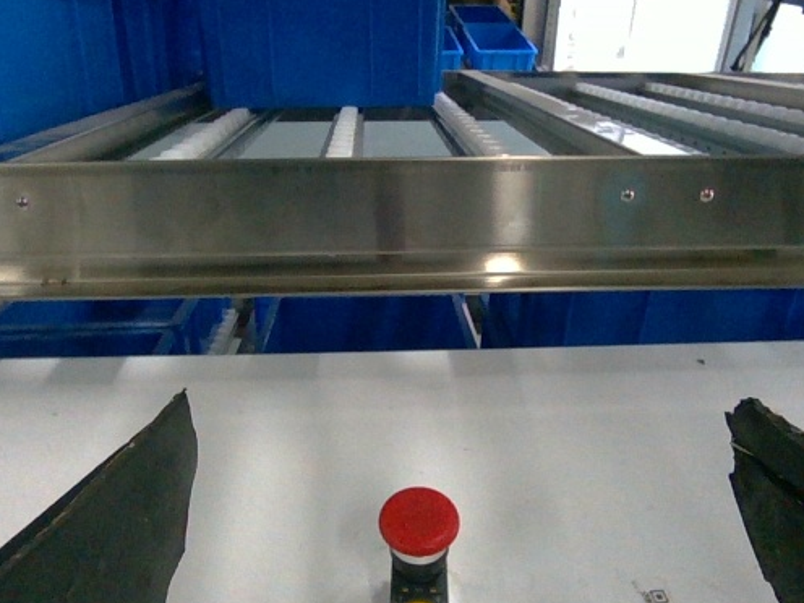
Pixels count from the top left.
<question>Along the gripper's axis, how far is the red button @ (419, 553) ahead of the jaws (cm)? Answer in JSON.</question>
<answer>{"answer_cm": 11.7}</answer>
